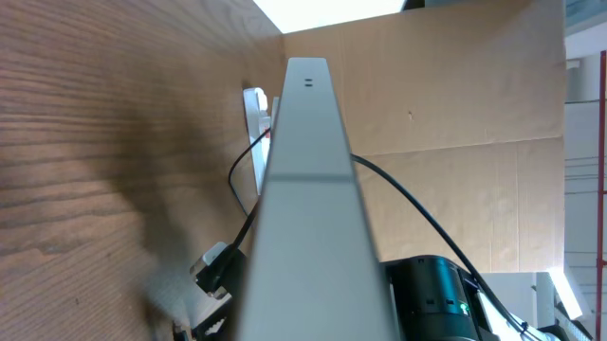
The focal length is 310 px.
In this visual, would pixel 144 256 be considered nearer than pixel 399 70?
Yes

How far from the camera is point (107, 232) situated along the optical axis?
24.6cm

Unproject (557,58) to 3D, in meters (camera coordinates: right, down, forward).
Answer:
(0.696, -0.314, 0.846)

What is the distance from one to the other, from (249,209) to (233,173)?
87 millimetres

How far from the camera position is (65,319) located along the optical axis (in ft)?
0.67

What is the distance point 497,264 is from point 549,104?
504 millimetres

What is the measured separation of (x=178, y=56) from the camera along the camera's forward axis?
37.4cm

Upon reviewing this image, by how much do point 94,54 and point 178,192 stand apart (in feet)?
0.52

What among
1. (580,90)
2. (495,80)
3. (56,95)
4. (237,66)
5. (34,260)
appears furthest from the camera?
(580,90)

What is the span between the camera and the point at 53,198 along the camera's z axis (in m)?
0.20

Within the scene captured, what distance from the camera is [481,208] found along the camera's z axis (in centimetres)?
95.1

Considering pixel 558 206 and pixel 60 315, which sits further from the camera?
pixel 558 206

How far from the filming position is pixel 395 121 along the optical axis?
0.96 metres

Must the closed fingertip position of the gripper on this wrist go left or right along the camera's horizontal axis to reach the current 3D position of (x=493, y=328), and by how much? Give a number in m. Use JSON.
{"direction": "right", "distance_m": 0.163}

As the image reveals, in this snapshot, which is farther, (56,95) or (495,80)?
(495,80)

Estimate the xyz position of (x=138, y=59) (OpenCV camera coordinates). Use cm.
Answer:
(-16.5, -11.0, 30.1)

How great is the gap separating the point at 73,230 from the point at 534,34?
1.10 meters

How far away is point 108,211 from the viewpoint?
0.815 feet

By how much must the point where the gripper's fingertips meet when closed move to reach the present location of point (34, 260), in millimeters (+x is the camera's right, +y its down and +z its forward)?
(-168, 22, 95)

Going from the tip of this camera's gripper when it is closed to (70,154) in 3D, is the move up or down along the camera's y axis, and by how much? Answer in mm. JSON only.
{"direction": "up", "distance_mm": 45}

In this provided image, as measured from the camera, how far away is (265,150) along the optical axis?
0.59 m

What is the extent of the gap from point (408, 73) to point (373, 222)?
1.571ft

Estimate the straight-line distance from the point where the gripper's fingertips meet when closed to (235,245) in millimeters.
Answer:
229

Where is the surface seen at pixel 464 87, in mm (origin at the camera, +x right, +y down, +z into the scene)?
(467, -247, 906)

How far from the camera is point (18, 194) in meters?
0.18

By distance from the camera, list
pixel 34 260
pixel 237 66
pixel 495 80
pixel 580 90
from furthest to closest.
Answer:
1. pixel 580 90
2. pixel 495 80
3. pixel 237 66
4. pixel 34 260

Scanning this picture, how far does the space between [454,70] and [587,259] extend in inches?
130.26
